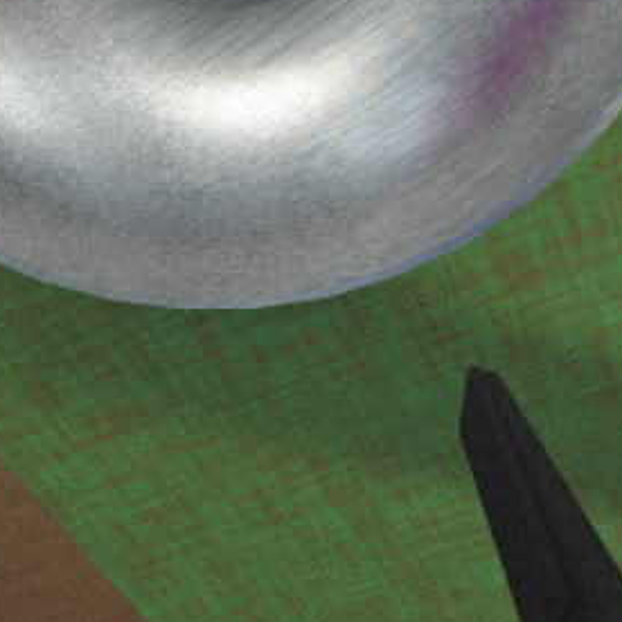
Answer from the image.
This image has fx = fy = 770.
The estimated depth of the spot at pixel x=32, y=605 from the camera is 1.360m.
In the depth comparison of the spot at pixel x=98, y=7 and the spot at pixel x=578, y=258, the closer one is the spot at pixel x=98, y=7.
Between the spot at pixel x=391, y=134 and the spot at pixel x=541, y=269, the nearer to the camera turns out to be the spot at pixel x=391, y=134.
